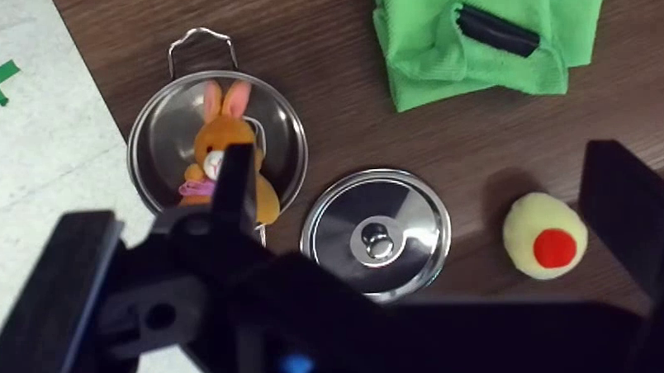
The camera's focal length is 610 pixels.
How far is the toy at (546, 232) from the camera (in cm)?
37.1
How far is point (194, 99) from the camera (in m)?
0.341
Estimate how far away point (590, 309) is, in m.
0.099
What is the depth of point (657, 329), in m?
0.083
